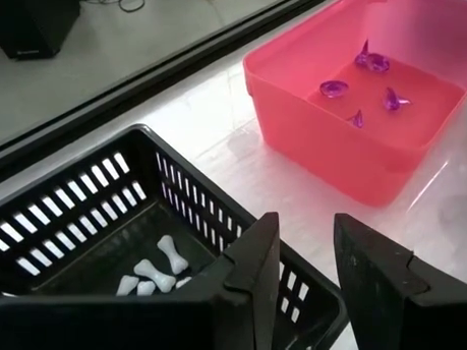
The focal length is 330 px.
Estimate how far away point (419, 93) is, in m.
0.29
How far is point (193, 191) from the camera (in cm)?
17.6
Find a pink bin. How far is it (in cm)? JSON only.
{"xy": [387, 76], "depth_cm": 30.2}
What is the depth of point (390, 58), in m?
0.32
